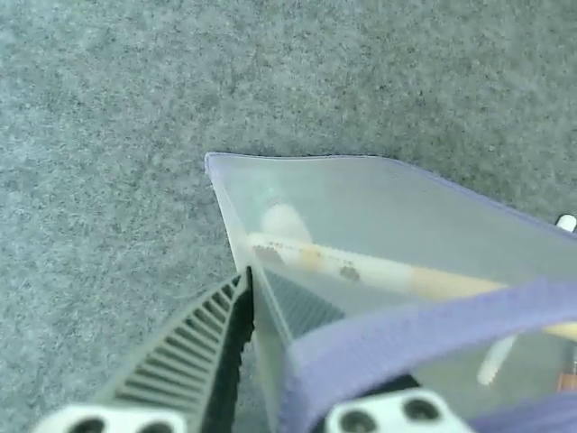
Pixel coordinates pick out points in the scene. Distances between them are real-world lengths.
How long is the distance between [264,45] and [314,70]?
0.03m

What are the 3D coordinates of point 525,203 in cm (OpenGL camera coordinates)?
(16.0, 0.8, -27.3)

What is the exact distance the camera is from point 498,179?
268mm

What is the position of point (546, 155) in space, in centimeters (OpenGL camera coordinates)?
(17.4, 4.0, -27.3)

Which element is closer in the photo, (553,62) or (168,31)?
(168,31)

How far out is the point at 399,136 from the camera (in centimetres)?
25.3

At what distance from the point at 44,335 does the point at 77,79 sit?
13.8cm

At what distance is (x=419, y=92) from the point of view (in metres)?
0.25

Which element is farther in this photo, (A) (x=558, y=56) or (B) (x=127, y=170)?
(A) (x=558, y=56)

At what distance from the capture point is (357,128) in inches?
9.77

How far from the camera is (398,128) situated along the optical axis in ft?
0.83

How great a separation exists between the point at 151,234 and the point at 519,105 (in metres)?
0.24

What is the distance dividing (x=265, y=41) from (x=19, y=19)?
0.431ft

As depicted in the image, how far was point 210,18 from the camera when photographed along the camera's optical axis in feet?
0.75

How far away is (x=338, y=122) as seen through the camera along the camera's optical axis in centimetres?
24.6

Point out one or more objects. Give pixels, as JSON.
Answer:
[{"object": "yellow pencil", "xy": [379, 271]}]

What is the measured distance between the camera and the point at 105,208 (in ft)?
0.73
